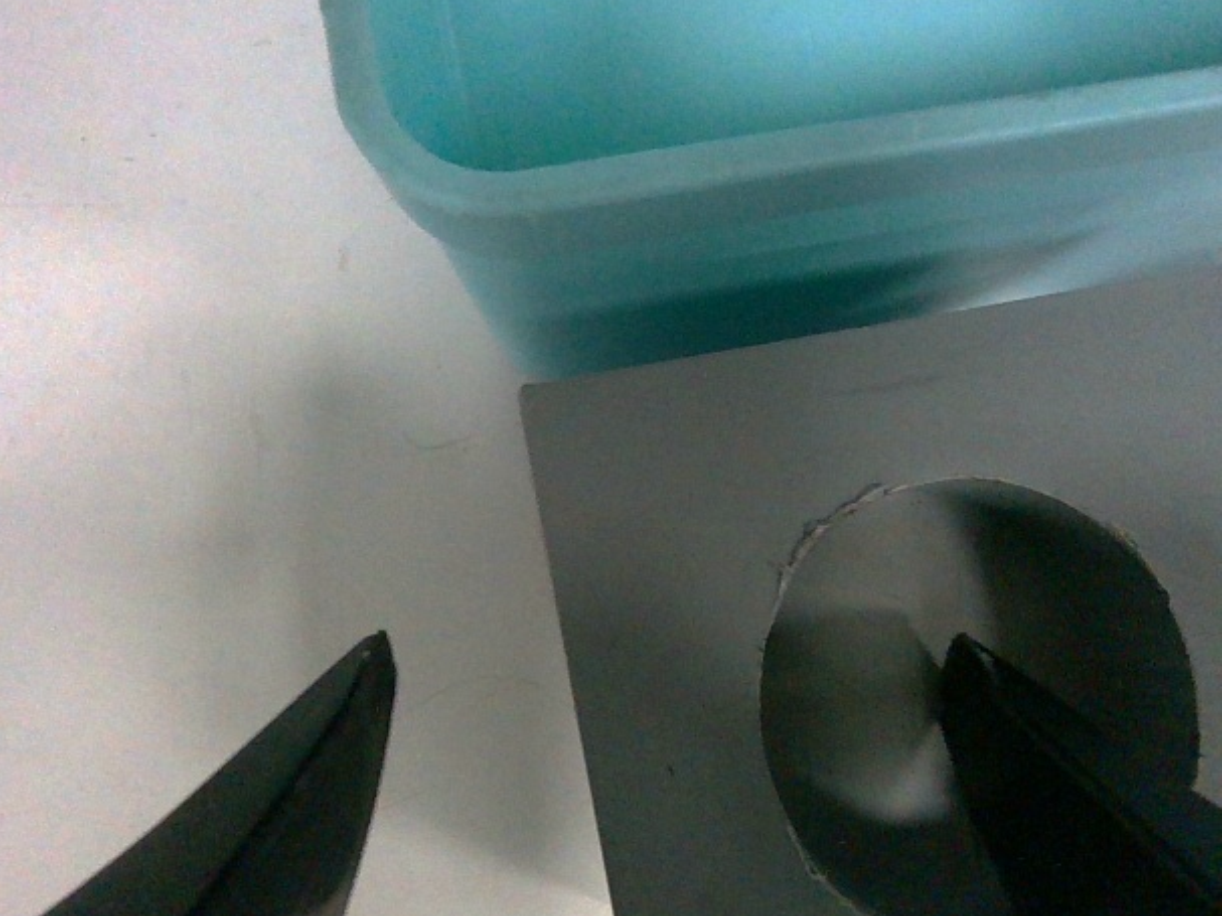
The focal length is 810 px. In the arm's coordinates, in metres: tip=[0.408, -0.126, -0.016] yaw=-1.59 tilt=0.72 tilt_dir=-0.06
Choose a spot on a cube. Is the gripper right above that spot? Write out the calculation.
Cube: at (679, 582)
Where the gripper would land: (647, 643)
Offset right in the picture: about 0.002 m
Offset up in the picture: about 0.007 m
Picture right, in the arm's axes = (cos(yaw), sin(yaw)) = (cos(-1.59), sin(-1.59)) = (-0.019, -1.000)
Picture up, in the arm's axes = (-sin(yaw), cos(yaw)) = (1.000, -0.019)
Move = offset right * picture right + offset up * picture up = 0.002 * (-0.019, -1.000) + 0.007 * (1.000, -0.019) = (0.007, -0.002) m
Goal = tip + move = (0.408, -0.126) + (0.007, -0.002) = (0.415, -0.128) m
Distance to move = sqrt(0.007^2 + (-0.002)^2) = 0.007 m
Lined up (within 0.02 m)? 0.007 < 0.02, so yes
